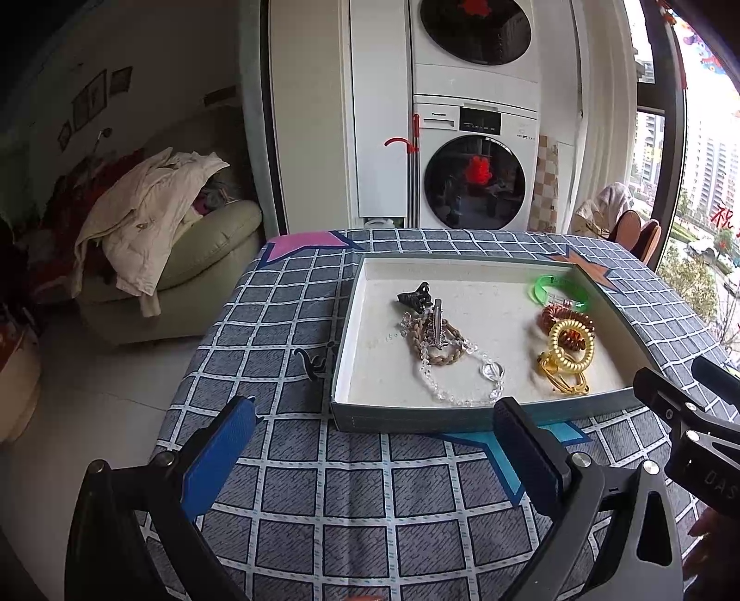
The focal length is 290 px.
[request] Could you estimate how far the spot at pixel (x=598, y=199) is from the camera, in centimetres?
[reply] 81.5 cm
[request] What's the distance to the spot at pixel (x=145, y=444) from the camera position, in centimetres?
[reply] 68.6 cm
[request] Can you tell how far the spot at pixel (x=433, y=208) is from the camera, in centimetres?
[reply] 125.5 cm
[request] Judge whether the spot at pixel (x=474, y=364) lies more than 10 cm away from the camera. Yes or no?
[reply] Yes
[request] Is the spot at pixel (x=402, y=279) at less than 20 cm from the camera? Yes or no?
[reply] No
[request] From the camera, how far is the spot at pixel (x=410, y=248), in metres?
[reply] 0.429 m
